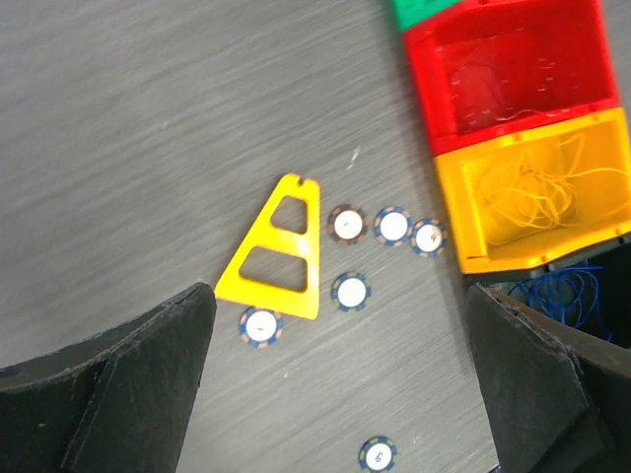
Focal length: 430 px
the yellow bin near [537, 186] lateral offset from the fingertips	right 209 mm
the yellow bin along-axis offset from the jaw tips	265 mm
